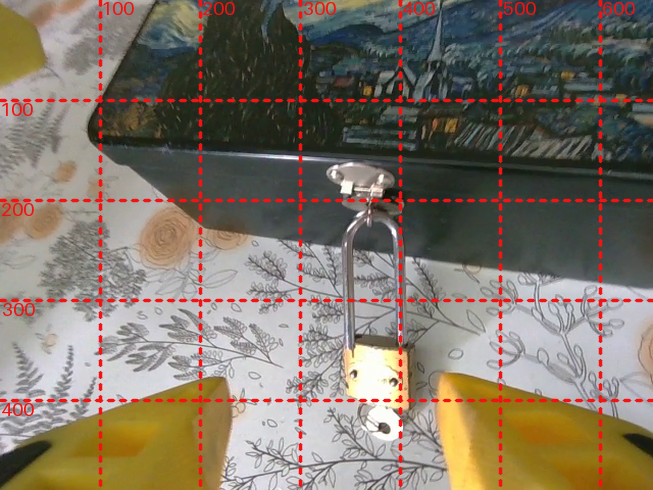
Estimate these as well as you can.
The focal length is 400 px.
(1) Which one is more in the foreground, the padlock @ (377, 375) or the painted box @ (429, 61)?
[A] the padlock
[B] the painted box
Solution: B
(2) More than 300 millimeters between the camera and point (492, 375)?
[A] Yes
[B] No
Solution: B
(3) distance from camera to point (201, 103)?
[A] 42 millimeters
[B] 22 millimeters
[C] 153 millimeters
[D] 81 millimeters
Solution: C
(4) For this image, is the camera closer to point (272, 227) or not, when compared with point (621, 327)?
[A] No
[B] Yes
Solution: A
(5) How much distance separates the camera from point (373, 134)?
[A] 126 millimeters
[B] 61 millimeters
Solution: A
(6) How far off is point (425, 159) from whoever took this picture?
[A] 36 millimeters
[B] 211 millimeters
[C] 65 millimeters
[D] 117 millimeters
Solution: D
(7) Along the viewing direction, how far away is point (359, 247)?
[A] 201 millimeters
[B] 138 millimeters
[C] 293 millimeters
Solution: A
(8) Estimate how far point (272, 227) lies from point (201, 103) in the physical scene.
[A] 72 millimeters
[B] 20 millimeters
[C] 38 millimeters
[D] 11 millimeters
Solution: A
